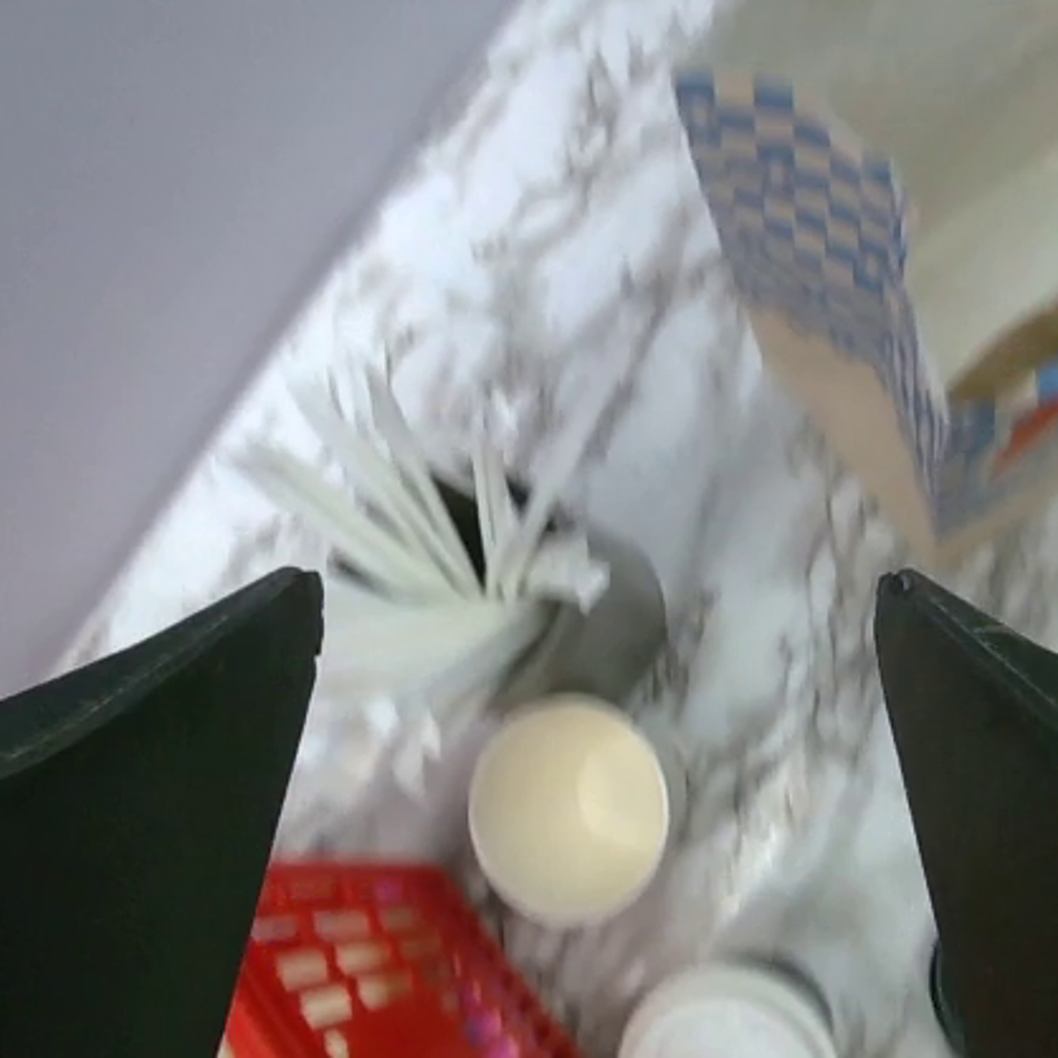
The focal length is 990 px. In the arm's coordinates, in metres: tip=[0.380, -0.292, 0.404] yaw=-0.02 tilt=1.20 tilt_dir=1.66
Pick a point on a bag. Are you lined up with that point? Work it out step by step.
Bag: at (1021, 34)
Going straight down, the gripper lands at: (819, 720)
Error right in the picture ≈ 0.113 m
Error up in the picture ≈ 0.268 m
Picture right, in the arm's axes = (cos(yaw), sin(yaw)) = (cos(-0.02), sin(-0.02)) = (1.000, -0.020)
Picture up, in the arm's axes = (-sin(yaw), cos(yaw)) = (0.020, 1.000)
Move = error right × picture right + error up × picture up = 0.113 × (1.000, -0.020) + 0.268 × (0.020, 1.000) = (0.118, 0.266) m
Target = tip + move = (0.380, -0.292) + (0.118, 0.266) = (0.498, -0.026) m
Length of the move = √(0.118² + 0.266²) = 0.291 m
Lined up (within 0.02 m)? 0.291 ≥ 0.02, so no
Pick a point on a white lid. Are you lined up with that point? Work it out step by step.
White lid: at (712, 1008)
Going straight down, the gripper lands at: (819, 720)
Error right in the picture ≈ -0.036 m
Error up in the picture ≈ -0.112 m
Picture right, in the arm's axes = (cos(yaw), sin(yaw)) = (cos(-0.02), sin(-0.02)) = (1.000, -0.020)
Picture up, in the arm's axes = (-sin(yaw), cos(yaw)) = (0.020, 1.000)
Move = error right × picture right + error up × picture up = -0.036 × (1.000, -0.020) + (-0.112) × (0.020, 1.000) = (-0.038, -0.111) m
Target = tip + move = (0.380, -0.292) + (-0.038, -0.111) = (0.342, -0.403) m
Length of the move = √((-0.038)² + (-0.111)²) = 0.117 m
Lined up (within 0.02 m)? 0.117 ≥ 0.02, so no
